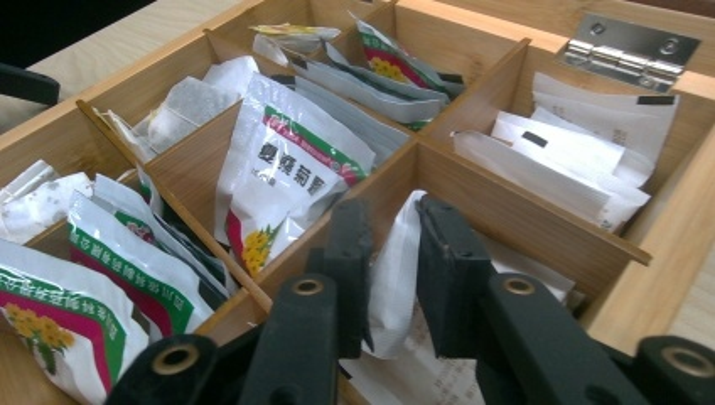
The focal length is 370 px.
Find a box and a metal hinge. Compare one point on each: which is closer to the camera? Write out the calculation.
Box: pixel (489, 41), depth ≈ 15.6 cm
Metal hinge: pixel (636, 54), depth ≈ 13.1 cm
Depths: 13.1 < 15.6
Closer: metal hinge
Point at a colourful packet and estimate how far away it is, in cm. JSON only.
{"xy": [66, 307], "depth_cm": 10.9}
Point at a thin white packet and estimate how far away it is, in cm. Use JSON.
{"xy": [32, 211], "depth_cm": 13.2}
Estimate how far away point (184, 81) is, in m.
0.18
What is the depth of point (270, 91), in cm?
14.3
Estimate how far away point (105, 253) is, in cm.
11.5
